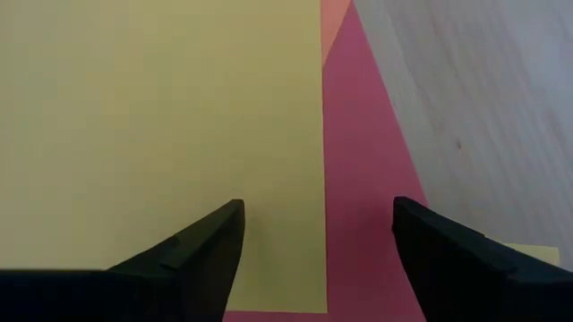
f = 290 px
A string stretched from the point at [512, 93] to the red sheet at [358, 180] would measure 73 mm.
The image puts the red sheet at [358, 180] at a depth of 120 mm.
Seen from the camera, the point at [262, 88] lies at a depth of 128 mm.
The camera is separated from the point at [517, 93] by 119 mm.
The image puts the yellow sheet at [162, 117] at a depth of 131 mm.
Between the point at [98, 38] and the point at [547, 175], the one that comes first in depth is the point at [547, 175].
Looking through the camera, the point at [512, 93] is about 119 mm away.
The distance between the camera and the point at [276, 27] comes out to 131 mm.
